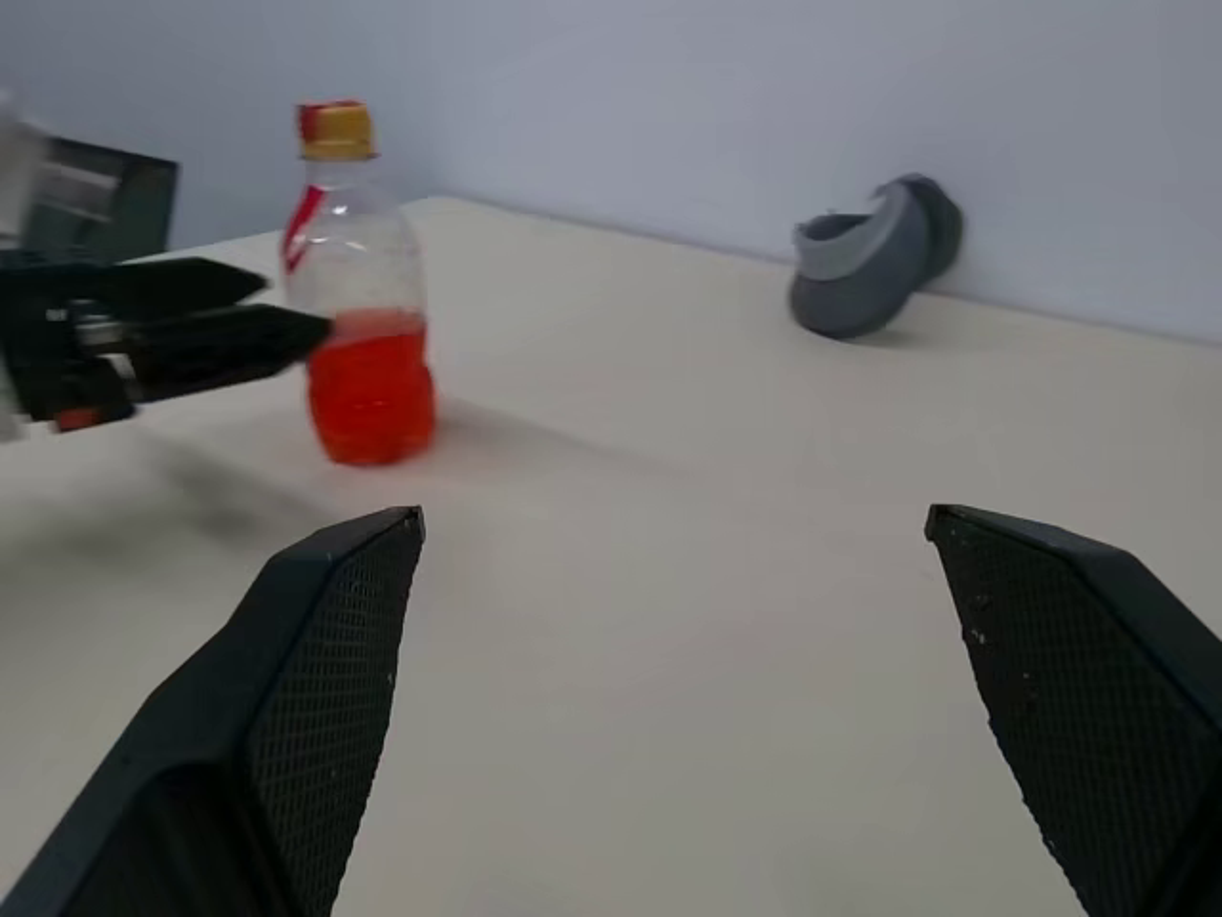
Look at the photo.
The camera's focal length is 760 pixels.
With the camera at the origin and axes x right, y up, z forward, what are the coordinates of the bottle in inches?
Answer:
(-4.0, 3.1, 12.2)
